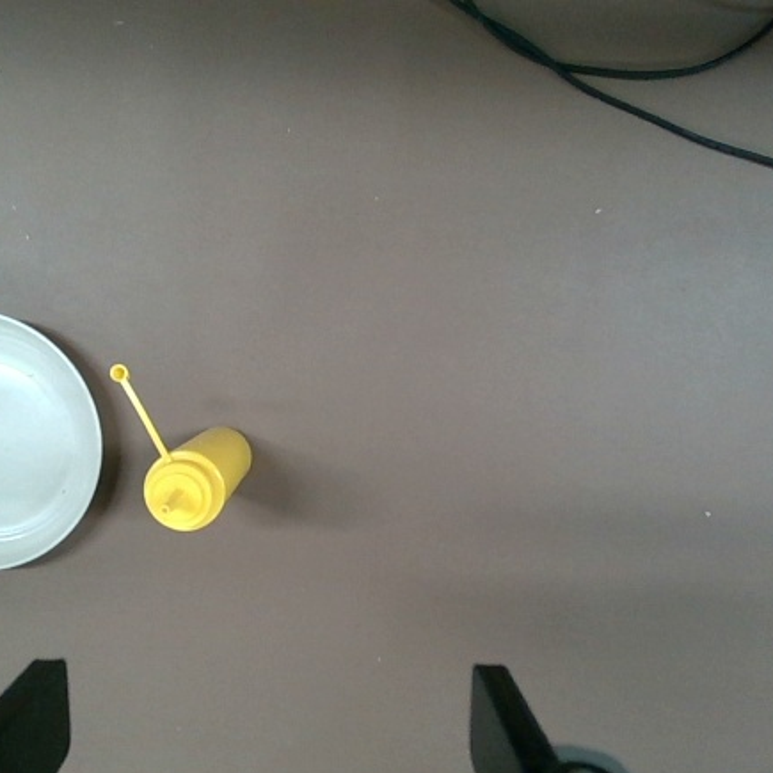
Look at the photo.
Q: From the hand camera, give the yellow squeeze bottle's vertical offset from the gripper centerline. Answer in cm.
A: 0.4cm up
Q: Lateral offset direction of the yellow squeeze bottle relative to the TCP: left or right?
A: Left
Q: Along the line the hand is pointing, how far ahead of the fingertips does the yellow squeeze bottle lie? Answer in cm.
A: Around 23.5cm
